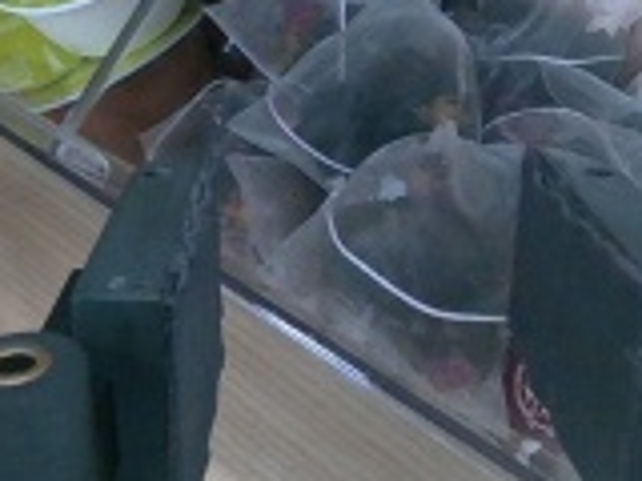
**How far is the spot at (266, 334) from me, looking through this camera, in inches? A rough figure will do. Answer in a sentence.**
It's roughly 9in from the lens.

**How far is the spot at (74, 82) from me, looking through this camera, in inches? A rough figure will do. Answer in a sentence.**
It's roughly 8in from the lens.

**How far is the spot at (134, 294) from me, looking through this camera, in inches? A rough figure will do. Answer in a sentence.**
It's roughly 3in from the lens.

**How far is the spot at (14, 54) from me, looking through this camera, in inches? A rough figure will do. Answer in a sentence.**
It's roughly 8in from the lens.

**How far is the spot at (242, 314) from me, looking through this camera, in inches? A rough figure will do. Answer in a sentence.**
It's roughly 10in from the lens.

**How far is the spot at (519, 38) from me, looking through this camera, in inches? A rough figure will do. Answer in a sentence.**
It's roughly 8in from the lens.

